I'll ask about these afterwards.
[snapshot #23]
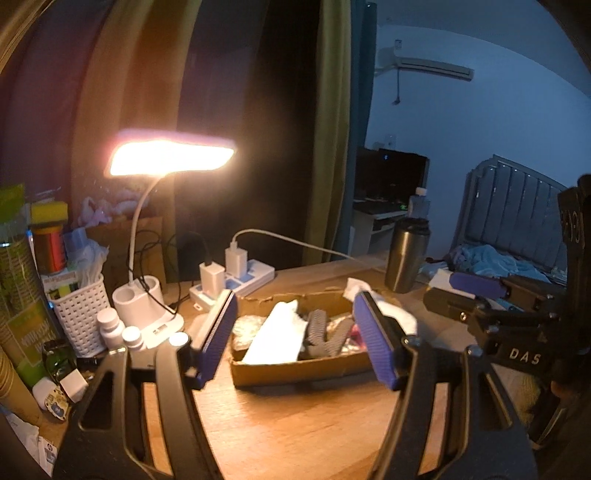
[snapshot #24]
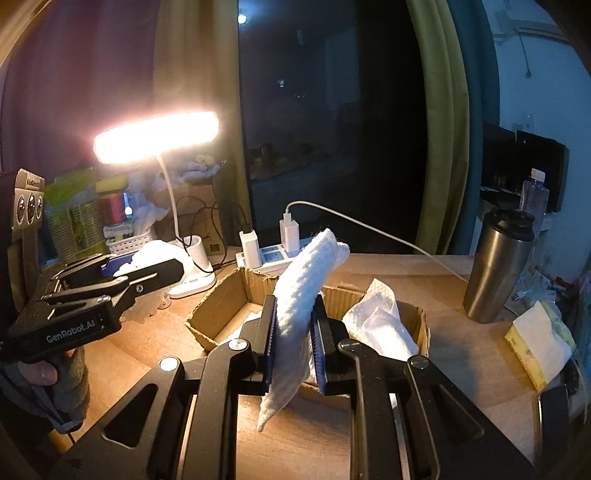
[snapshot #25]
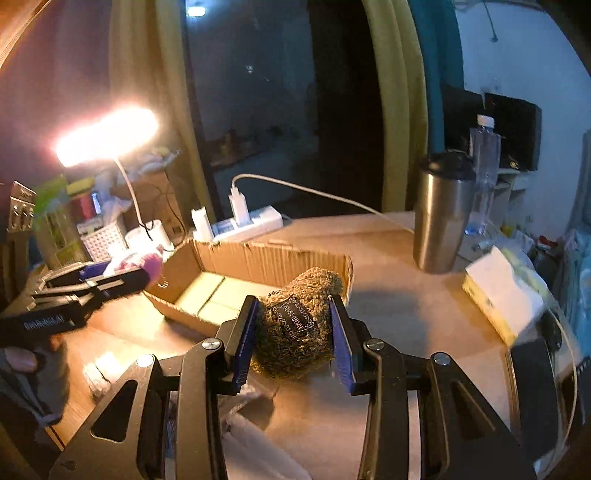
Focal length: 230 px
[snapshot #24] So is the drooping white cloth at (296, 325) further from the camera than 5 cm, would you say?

Yes

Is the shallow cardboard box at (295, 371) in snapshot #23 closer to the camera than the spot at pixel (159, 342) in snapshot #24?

Yes

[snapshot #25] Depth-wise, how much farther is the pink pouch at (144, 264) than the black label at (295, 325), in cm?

4.1 cm

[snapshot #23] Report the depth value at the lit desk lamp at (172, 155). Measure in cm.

17.1 cm

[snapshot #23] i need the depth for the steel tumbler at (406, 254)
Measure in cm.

44.6 cm

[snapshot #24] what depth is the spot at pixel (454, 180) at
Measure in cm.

69.7 cm

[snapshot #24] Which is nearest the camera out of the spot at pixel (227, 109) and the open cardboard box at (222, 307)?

The open cardboard box at (222, 307)

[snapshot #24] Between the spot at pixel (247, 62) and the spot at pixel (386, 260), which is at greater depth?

The spot at pixel (247, 62)

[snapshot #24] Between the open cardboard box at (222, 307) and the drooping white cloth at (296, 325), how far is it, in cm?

23.6 cm

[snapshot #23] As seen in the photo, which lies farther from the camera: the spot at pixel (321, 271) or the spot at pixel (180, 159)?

The spot at pixel (321, 271)

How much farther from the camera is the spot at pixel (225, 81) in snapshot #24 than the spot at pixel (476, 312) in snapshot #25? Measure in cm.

18.8 cm

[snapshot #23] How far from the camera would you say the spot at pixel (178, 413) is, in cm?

4.4 cm

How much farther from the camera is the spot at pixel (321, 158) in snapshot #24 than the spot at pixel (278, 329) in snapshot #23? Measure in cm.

42.7 cm

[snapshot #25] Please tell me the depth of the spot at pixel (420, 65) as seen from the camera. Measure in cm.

56.8 cm

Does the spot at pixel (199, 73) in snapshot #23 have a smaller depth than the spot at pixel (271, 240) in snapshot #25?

No

